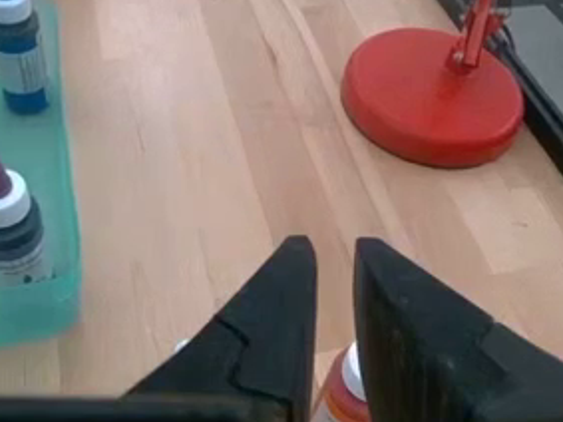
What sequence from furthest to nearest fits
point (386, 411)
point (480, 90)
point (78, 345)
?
point (480, 90), point (78, 345), point (386, 411)

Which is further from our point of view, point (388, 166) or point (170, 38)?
point (170, 38)

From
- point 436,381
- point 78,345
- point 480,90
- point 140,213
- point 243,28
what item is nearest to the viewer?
point 436,381

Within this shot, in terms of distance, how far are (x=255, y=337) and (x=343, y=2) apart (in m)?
0.59

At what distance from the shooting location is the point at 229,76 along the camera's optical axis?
1.748 feet

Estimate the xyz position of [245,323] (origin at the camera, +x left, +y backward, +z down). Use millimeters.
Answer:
(4, -76, 13)

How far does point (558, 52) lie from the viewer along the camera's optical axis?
2279mm

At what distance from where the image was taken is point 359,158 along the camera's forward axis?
0.49 meters

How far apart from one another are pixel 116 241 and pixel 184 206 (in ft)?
0.17

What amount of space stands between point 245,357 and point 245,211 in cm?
37.7

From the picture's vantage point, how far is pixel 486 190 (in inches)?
19.18

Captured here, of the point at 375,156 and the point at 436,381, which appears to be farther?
the point at 375,156

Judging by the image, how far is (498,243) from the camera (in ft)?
1.49

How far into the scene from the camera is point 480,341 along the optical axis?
0.07m

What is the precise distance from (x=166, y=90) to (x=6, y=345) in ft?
0.78

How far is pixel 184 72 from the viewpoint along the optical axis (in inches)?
20.77

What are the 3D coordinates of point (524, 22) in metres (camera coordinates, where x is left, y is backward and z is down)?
(-0.896, -2.374, -0.695)

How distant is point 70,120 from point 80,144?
0.03 m

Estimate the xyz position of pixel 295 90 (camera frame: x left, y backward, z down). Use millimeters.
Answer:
(-11, -530, -99)

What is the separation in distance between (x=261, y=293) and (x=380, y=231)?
0.37 meters

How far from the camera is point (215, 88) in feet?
1.71

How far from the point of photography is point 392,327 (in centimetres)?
8.2

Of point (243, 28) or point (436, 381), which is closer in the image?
point (436, 381)
